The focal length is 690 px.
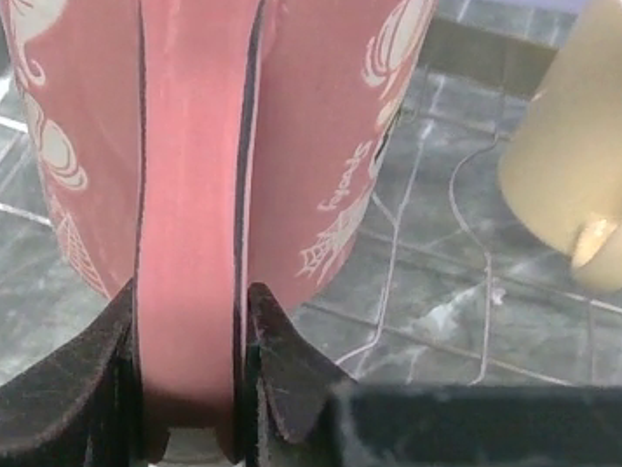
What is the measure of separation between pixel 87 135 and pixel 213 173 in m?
0.038

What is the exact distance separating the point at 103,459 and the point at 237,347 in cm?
2.7

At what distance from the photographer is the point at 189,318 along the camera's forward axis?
10.2cm

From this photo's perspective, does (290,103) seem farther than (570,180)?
No

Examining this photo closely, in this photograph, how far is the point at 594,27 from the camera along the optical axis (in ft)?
0.809

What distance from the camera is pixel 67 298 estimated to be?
28.2 centimetres

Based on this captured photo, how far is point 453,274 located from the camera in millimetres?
332

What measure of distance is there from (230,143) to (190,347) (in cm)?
3.1

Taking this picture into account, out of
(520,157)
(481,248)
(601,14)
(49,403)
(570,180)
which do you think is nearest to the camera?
(49,403)

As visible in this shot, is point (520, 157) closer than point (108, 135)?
No

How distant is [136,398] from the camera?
10.7 centimetres

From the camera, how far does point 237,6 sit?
0.094 m

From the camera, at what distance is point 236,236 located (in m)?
0.103

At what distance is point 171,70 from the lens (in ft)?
0.318

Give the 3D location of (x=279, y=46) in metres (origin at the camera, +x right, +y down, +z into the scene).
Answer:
(-0.005, -0.031, 0.113)

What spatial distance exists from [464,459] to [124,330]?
0.290 feet

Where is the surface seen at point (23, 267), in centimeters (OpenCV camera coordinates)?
(-12.5, 1.5, 28.7)

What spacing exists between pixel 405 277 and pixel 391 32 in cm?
21.1

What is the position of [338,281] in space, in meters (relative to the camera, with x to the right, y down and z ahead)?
(0.012, 0.022, 0.316)

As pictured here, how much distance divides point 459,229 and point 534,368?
77 millimetres

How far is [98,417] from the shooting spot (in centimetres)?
8.3

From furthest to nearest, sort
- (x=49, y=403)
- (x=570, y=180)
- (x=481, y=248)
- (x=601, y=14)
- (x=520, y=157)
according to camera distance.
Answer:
(x=481, y=248) → (x=520, y=157) → (x=570, y=180) → (x=601, y=14) → (x=49, y=403)

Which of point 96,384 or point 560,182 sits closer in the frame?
point 96,384
